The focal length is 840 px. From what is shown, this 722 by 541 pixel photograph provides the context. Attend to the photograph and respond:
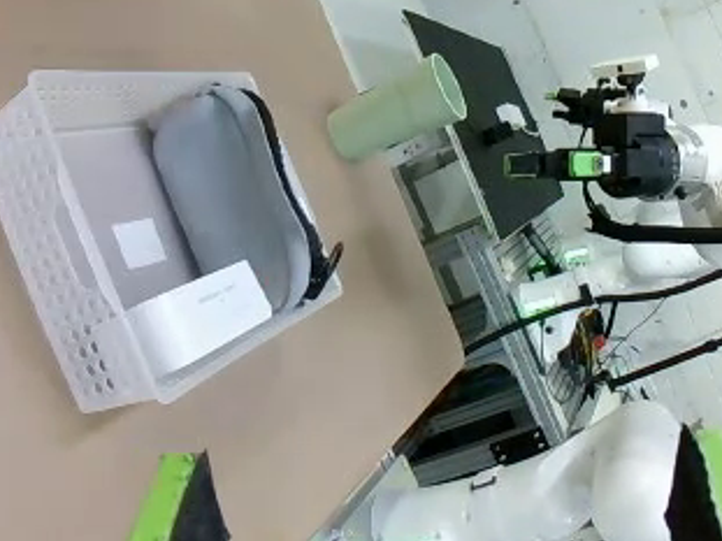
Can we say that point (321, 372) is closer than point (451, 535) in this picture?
Yes

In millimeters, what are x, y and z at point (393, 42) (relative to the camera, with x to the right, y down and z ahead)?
(60, -423, 1531)

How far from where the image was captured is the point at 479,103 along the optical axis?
2.070m

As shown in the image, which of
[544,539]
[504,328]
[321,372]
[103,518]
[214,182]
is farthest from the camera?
[504,328]

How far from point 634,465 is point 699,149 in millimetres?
347

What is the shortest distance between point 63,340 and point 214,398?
0.542 feet

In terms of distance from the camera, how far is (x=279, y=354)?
0.749 meters

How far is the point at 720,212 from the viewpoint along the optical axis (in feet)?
2.840

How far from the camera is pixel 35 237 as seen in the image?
49.4 centimetres

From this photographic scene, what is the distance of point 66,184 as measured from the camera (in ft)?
1.543

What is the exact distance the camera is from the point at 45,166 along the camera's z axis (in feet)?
1.558

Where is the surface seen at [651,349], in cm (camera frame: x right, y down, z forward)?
(102.0, 28.9, 285.1)

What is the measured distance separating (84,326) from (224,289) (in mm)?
117

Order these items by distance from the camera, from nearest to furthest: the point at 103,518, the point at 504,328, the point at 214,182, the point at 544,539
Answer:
1. the point at 103,518
2. the point at 214,182
3. the point at 544,539
4. the point at 504,328

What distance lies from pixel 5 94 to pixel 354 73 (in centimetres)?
79.1

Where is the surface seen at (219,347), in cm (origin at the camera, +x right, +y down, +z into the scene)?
(-9.5, 5.2, 56.1)

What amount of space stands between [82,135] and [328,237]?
364mm

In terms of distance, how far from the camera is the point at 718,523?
0.352ft

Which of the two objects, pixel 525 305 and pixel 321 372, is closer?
pixel 321 372

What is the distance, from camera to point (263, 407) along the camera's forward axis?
69.7cm

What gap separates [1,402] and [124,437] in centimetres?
10.2

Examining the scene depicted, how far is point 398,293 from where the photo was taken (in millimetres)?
1037

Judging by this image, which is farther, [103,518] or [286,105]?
[286,105]
